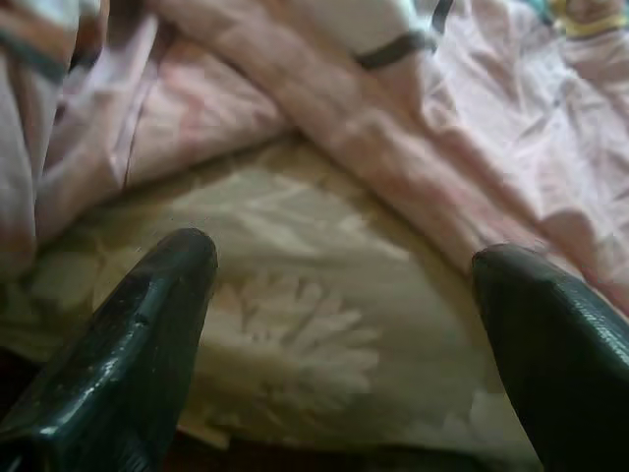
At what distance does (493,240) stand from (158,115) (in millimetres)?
183

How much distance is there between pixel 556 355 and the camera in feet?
0.222

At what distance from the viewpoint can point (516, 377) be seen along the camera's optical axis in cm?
8.0

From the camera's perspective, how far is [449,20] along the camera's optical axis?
0.258m

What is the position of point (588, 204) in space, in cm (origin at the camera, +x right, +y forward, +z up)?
(14.9, 21.4, 1.8)

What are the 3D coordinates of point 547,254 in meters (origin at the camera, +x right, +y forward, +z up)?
(0.118, 0.199, -0.008)

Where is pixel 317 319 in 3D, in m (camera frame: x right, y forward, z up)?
(0.001, 0.211, -0.043)

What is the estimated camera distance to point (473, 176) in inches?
8.21

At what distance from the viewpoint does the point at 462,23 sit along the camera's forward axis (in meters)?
0.262

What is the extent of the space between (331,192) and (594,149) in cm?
17.0

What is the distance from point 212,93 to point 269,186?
59 mm

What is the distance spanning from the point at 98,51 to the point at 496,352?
21.8 centimetres

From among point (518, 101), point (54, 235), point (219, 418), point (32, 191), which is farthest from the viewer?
point (219, 418)

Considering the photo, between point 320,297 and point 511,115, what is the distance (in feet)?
0.544

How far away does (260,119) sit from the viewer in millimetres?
220

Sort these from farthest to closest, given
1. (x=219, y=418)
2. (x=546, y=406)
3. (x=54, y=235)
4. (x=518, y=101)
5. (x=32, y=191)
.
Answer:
1. (x=219, y=418)
2. (x=518, y=101)
3. (x=54, y=235)
4. (x=32, y=191)
5. (x=546, y=406)

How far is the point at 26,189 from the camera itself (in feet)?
0.565

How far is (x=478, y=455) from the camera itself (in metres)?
0.228

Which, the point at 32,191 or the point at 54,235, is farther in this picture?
the point at 54,235

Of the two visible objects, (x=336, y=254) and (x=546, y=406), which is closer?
(x=546, y=406)

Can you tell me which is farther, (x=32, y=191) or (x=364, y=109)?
(x=364, y=109)

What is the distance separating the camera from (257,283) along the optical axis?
21.2cm

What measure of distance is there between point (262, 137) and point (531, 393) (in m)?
0.187
